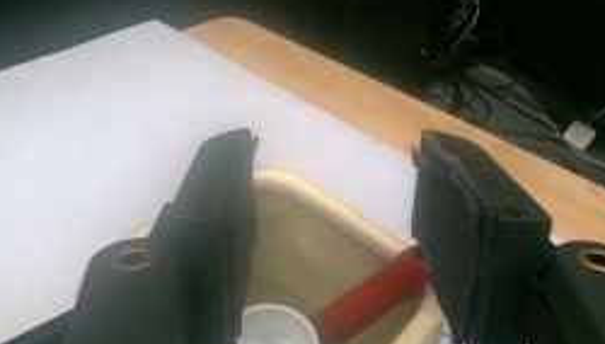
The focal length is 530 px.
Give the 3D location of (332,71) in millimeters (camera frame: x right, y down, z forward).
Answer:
(28, -94, 489)

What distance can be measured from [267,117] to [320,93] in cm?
7.9

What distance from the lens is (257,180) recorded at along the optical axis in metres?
0.176

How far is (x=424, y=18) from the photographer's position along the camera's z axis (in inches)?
61.54

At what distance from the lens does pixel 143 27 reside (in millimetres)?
498

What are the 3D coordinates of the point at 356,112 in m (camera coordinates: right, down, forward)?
(0.045, -0.049, 0.436)

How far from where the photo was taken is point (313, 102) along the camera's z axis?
442mm

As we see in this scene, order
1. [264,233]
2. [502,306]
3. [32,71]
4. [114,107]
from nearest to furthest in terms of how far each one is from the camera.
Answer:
[502,306] → [264,233] → [114,107] → [32,71]

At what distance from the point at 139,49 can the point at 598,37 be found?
1369mm

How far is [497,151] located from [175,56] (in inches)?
11.02

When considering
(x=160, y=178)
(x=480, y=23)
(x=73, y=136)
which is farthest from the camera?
(x=480, y=23)

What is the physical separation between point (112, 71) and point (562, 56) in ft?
4.888

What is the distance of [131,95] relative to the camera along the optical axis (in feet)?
1.334

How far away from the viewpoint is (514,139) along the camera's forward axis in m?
1.580

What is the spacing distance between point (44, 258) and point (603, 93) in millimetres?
1577

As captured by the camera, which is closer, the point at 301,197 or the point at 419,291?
the point at 419,291

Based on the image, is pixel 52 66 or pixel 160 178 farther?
pixel 52 66

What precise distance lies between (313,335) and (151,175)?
22.8 centimetres

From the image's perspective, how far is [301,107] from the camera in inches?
16.03

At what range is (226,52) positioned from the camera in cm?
50.7

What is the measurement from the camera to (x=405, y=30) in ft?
4.791

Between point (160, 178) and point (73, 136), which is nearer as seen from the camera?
point (160, 178)

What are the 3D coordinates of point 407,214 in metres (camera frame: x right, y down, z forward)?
(0.064, 0.026, 0.324)
